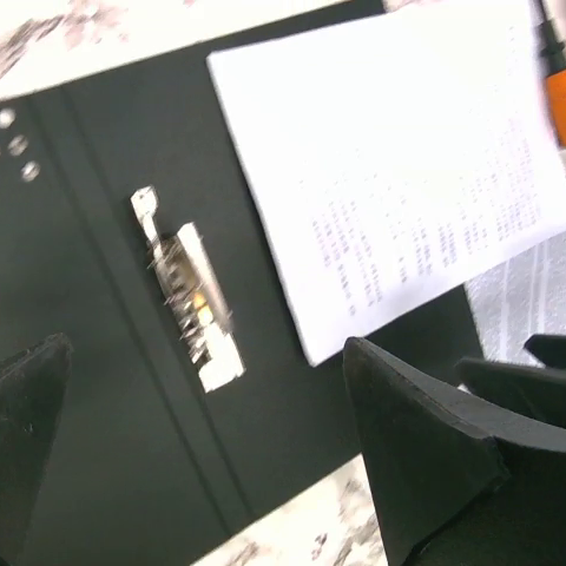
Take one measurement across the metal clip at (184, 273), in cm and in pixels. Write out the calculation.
Physical size ≈ 13.4 cm
Edges: (150, 186), (228, 383)
Size in the image = √((228 - 150)² + (383 - 186)²) = 212 px
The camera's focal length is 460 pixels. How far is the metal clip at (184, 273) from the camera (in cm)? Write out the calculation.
Depth = focal length · physical size / size in the image = 460 · 13.4 / 212 = 29.1 cm
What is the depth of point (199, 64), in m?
0.282
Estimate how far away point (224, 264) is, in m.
0.298
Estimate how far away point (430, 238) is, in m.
0.357
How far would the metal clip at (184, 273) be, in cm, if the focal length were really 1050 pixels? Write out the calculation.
Depth = focal length · physical size / size in the image = 1050 · 13.4 / 212 = 66.4 cm
